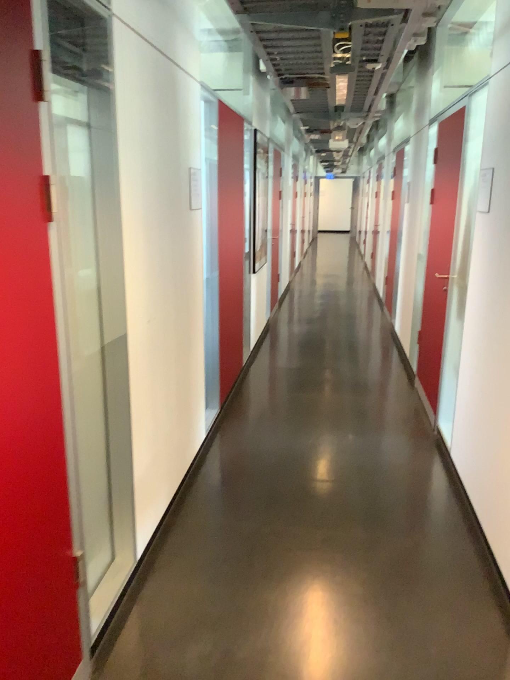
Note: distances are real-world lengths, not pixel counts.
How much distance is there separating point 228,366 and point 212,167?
4.93ft

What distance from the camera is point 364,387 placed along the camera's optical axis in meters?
4.68

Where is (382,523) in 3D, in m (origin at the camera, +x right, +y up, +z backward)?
(0.63, -0.94, -2.77)

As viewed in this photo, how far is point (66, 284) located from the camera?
5.41 ft

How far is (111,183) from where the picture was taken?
2.00 meters

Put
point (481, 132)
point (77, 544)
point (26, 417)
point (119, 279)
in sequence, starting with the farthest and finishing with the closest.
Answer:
point (481, 132) > point (119, 279) > point (77, 544) > point (26, 417)

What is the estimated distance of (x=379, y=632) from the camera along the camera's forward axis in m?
2.09

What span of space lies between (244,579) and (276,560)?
0.61 feet

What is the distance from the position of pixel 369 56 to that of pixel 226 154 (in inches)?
42.6

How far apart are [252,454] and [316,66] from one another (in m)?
2.35

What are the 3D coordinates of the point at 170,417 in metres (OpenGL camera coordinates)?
(-0.41, -0.41, -2.74)

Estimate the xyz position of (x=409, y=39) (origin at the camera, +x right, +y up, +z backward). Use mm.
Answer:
(801, 1510, -2914)

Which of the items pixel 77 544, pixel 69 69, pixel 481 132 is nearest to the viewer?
pixel 77 544

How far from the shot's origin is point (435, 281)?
400 centimetres

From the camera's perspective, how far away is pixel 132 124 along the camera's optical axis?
2.03 m

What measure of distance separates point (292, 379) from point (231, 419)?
3.34ft

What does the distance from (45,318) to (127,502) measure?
1.08 m

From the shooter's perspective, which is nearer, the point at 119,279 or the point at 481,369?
the point at 119,279

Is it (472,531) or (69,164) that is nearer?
(69,164)

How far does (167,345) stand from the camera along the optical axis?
2.64 metres

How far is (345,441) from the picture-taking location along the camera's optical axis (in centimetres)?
369

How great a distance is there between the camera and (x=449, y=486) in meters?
3.12

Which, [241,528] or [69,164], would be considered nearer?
[69,164]
